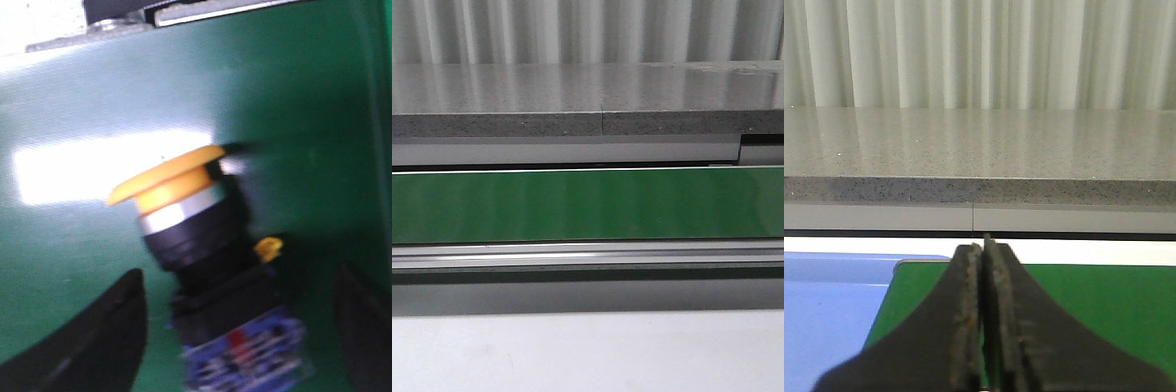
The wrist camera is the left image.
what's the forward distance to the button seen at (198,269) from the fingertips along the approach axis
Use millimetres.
14 millimetres
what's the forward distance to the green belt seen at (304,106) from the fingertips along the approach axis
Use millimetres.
49 millimetres
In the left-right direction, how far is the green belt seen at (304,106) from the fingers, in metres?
right 0.022 metres
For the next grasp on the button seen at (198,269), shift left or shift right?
left
